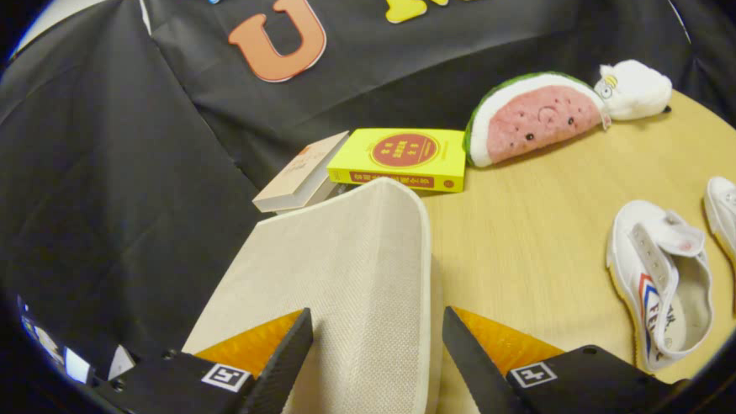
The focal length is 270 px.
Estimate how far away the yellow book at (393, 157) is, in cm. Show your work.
Actual size ≈ 26.1 cm
Endpoints: (335, 154), (464, 161)
Apparent size = √((464 - 335)² + (161 - 154)²) = 129 px
Distance from the camera = focal length × actual size / apparent size = 270 × 26.1 / 129 = 54.6 cm
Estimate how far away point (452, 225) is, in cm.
41.5
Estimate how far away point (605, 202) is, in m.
0.29
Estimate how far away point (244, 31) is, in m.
0.64
